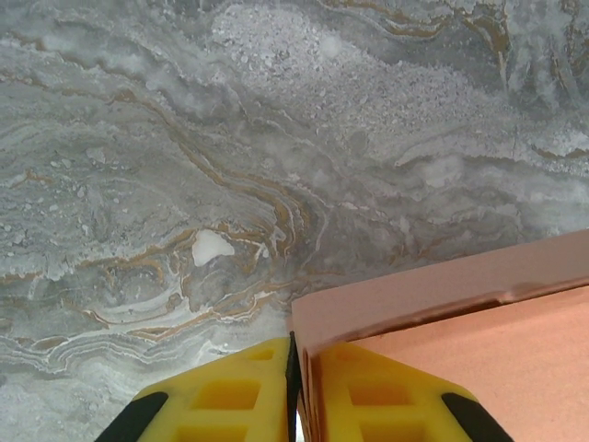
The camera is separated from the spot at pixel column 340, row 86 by 19.7cm.
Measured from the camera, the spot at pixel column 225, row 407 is 7.0cm away.
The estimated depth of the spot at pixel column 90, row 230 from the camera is 18.6cm.
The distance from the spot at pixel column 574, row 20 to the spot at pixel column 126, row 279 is 29.0cm.
